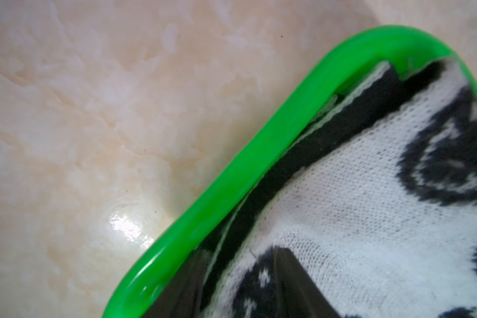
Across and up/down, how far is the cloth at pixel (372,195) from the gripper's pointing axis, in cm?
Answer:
8.1 cm to the right, 2.1 cm up
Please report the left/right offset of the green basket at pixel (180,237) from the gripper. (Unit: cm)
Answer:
3.0 cm to the left
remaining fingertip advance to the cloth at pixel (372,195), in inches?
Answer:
0.9 in
